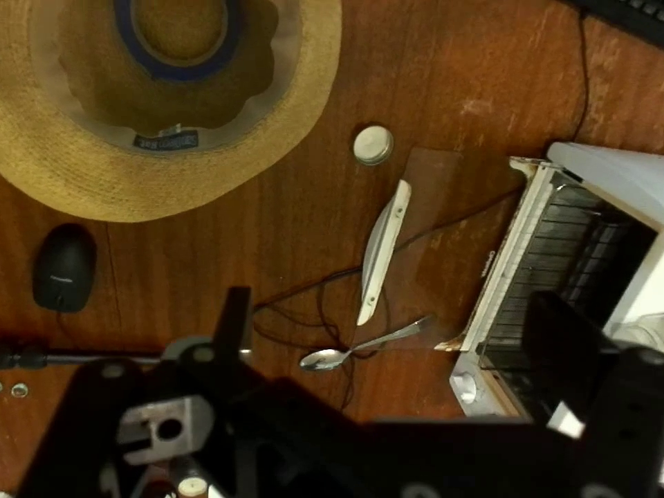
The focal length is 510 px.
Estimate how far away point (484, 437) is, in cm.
9.2
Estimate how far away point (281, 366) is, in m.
0.694
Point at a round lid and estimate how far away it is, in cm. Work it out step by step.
Pixel: (373, 145)
Opposite edges: (353, 154), (392, 135)
Apparent size = √((392 - 353)² + (154 - 135)²) = 43 px
Real size ≈ 4.6 cm
Depth = focal length · real size / apparent size = 510 · 4.6 / 43 = 54.6 cm
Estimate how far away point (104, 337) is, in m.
0.620
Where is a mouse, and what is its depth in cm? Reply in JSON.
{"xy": [65, 267], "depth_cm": 54.1}
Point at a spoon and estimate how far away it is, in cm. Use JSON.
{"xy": [325, 359], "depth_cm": 69.6}
